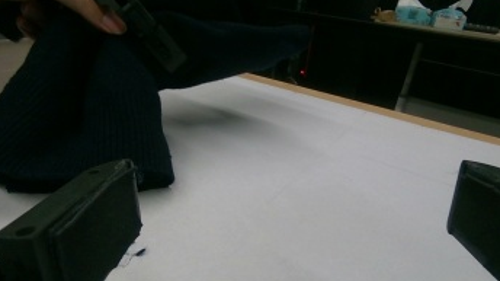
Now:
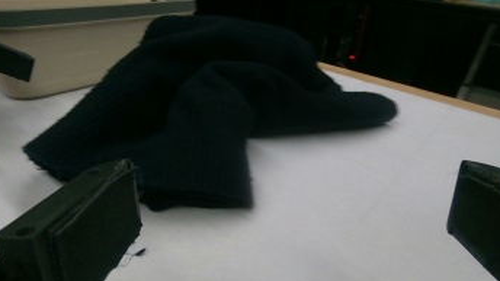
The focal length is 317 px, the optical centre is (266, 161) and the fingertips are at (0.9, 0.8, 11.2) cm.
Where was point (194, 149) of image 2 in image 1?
[118, 139]
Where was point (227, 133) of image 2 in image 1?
[144, 116]
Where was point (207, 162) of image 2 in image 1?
[130, 148]
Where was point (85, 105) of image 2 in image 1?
[9, 99]
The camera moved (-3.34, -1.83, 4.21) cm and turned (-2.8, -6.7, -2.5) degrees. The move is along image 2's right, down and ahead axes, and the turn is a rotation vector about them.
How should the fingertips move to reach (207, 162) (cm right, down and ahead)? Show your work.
Same point in image 1: (130, 148)
Lens distortion: small
With the camera's turn undone = (130, 148) rotated by (2.8, 6.7, 2.5) degrees = (173, 128)
Parallax in x = 173 - 207 = -34 px
Pixels from centre = 173 - 266 = -93 px
Depth = (focal length * move right - pixels from centre * move ahead) / parallax = (317 * (-3.34) - (-93) * 4.21) / (-34) = (-1058.78 - (-391.53)) / (-34) = -667.25 / (-34) = 19.6 cm
Right of the camera = (x - centre x) * depth / focal length = (207 - 266) * 19.6 / 317 = -3.6 cm
Down from the camera = (y - centre y) * depth / focal length = (162 - 161) * 19.6 / 317 = 0.1 cm
From the fingertips = (right, down, depth) - fingertips = (-3.6, 0.1, 19.6) - (0.9, 0.8, 11.2) = (-4.5, -0.7, 8.4) cm
Between the fingers? no
